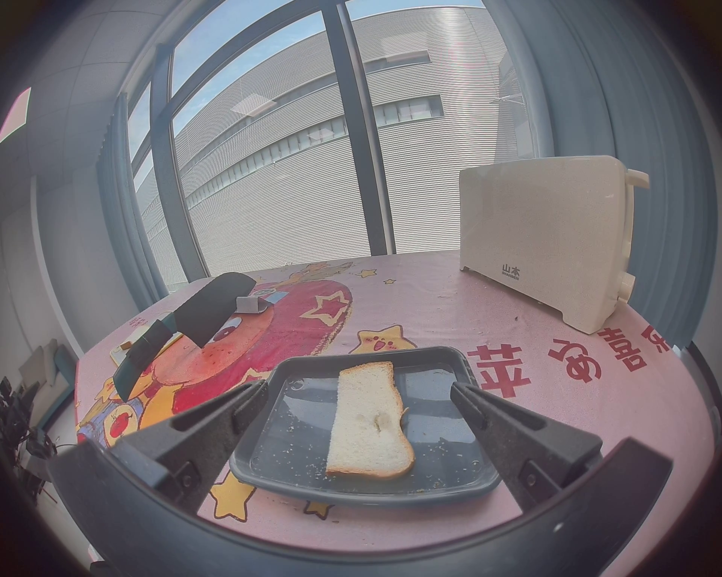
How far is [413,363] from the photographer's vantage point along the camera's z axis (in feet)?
0.605

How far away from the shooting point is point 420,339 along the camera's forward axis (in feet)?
0.760

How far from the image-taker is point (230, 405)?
0.209ft

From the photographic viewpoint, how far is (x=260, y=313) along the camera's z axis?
37.5 centimetres

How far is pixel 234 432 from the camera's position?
62 millimetres
